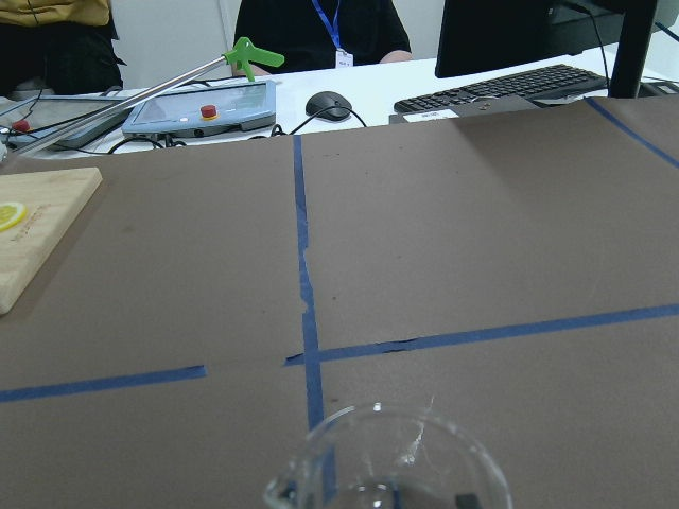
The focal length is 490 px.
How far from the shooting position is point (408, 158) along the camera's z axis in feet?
1.884

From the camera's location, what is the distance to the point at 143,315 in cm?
37.7

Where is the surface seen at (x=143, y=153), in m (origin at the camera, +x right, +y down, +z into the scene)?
(-0.255, -0.129, 0.636)

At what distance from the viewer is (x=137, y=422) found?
296mm

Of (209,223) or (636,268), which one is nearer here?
(636,268)

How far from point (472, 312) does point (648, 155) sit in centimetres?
34.2

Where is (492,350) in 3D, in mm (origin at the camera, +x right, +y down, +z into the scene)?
(100, 65, 324)

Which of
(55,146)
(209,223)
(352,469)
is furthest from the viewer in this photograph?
(55,146)

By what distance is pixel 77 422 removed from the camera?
0.299 metres

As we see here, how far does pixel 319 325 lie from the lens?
355 mm

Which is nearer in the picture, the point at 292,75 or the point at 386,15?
the point at 292,75

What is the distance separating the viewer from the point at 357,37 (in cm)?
150.8

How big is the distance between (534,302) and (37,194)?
1.640 ft

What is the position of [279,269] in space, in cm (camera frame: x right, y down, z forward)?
(-5.1, 1.4, 41.2)

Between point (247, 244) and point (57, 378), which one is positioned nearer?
point (57, 378)

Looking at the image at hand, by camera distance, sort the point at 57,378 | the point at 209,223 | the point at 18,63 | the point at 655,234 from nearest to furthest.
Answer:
the point at 57,378 < the point at 655,234 < the point at 209,223 < the point at 18,63

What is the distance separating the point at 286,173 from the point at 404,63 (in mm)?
841

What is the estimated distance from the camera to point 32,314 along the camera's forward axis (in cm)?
38.7

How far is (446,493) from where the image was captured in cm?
24.1

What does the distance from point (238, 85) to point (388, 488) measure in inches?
40.10

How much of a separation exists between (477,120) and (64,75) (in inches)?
48.13

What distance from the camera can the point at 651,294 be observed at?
35.8cm

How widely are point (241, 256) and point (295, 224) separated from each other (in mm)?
66
